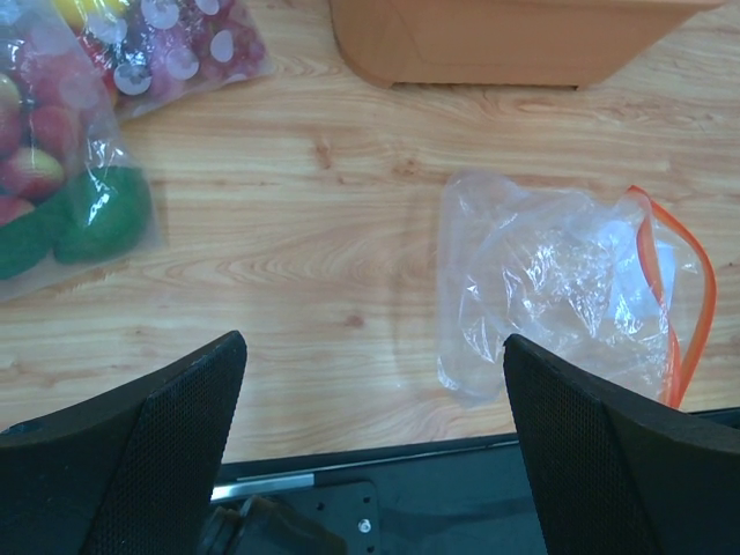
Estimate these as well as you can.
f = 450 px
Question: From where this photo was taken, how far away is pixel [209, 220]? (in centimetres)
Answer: Around 41.2 cm

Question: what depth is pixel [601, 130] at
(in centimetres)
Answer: Around 54.0 cm

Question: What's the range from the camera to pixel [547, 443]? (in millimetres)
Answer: Around 111 mm

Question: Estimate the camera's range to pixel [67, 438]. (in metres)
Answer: Around 0.063 m

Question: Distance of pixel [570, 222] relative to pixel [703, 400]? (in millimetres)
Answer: Around 301 mm

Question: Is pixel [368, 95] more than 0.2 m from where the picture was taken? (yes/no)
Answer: Yes

